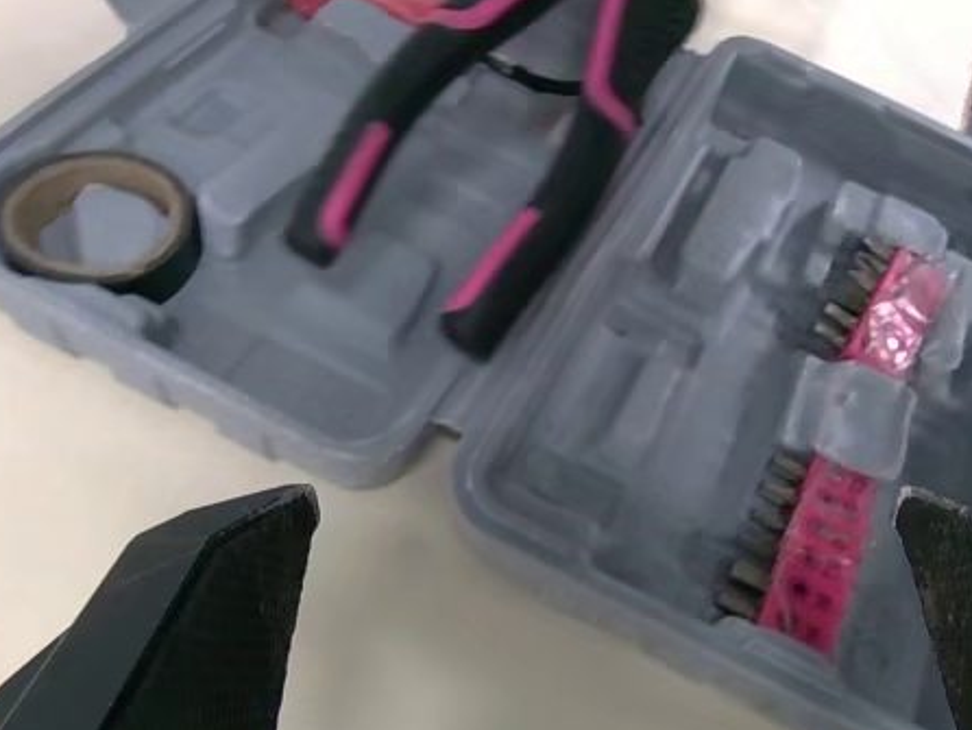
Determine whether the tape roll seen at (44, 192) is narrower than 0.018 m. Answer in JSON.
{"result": false}
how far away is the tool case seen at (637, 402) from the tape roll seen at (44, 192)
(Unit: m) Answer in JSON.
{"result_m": 0.147}
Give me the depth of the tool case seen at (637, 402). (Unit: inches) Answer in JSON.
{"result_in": 8.1}
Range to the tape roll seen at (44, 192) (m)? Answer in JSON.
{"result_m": 0.198}
